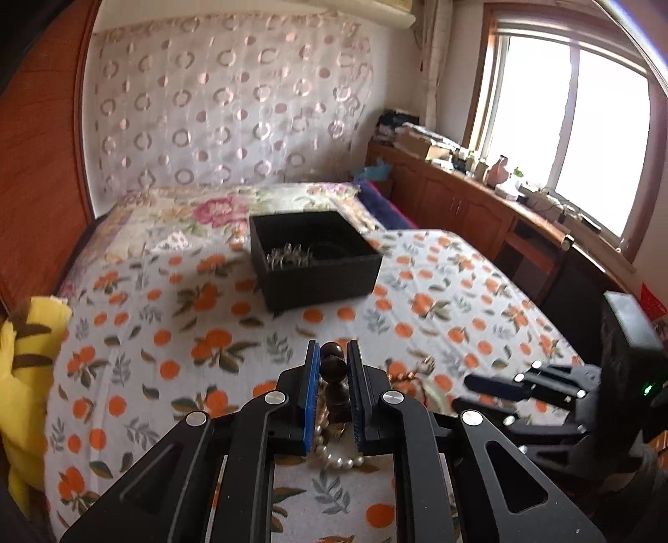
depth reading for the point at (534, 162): 1.22m.
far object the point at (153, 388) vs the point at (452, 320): The point at (452, 320).
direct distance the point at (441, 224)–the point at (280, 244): 1.48m.
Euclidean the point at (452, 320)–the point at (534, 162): 1.79m.
